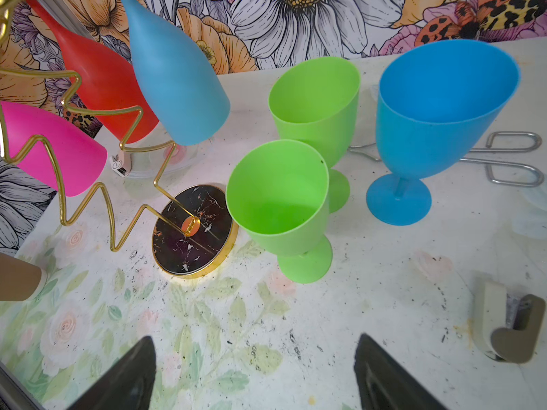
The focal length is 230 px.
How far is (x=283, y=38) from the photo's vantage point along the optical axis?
506 millimetres

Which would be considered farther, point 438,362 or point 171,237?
point 171,237

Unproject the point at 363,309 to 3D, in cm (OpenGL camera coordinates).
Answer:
(10.4, -11.5, -27.3)

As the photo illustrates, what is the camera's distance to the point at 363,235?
312 mm

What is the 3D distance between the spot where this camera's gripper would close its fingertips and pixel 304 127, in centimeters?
16.9

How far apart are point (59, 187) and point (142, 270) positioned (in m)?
0.23

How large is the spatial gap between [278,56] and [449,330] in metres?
0.55

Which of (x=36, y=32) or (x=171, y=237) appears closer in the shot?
(x=171, y=237)

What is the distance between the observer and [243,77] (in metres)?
0.56

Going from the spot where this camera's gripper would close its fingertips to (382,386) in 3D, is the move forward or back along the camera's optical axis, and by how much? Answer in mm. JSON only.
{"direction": "back", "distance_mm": 19}

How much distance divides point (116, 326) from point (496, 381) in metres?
0.48

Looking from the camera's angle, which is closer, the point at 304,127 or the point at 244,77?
the point at 304,127

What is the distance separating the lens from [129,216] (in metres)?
0.45

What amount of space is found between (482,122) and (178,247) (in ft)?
1.20

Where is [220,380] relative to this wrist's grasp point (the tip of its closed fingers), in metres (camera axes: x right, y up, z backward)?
(-0.058, -0.151, -0.182)

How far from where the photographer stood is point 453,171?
323 mm

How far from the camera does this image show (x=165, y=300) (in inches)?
13.46

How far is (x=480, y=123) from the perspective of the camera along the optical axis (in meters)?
0.17

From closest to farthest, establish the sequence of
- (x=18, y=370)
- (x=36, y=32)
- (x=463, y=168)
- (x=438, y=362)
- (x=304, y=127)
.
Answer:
(x=304, y=127) < (x=438, y=362) < (x=463, y=168) < (x=18, y=370) < (x=36, y=32)

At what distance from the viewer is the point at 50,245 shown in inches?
18.71

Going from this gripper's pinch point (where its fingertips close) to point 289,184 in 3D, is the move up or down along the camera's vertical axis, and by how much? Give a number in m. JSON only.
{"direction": "up", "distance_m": 0.074}

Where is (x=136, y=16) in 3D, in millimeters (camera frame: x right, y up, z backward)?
(-117, 150, -194)

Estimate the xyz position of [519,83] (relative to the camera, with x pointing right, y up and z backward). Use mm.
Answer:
(158, 74, -168)

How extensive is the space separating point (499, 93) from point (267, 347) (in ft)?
1.02

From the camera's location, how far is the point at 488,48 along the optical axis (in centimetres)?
19.1

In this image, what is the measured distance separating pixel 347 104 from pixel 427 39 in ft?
1.23

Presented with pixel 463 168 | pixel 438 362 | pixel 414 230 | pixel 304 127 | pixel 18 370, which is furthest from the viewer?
pixel 18 370
